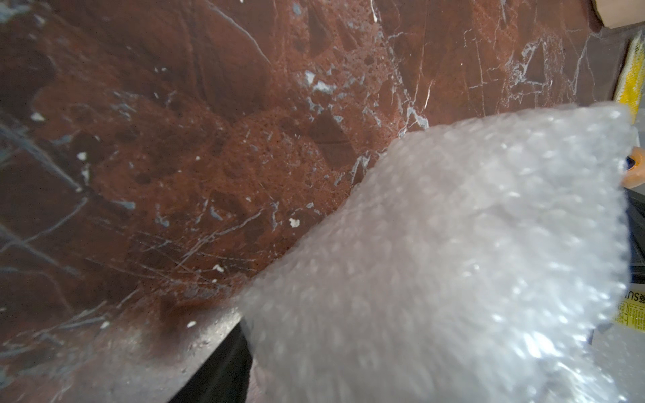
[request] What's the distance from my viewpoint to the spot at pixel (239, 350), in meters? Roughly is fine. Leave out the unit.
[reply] 0.07
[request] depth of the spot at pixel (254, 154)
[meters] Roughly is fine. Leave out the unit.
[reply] 0.11
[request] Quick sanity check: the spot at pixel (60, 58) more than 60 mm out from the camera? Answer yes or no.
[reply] Yes
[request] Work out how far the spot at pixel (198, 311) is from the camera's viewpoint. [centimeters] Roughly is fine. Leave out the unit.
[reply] 10
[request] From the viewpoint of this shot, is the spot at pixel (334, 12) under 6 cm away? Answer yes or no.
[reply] No
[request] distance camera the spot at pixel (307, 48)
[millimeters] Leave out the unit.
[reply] 118
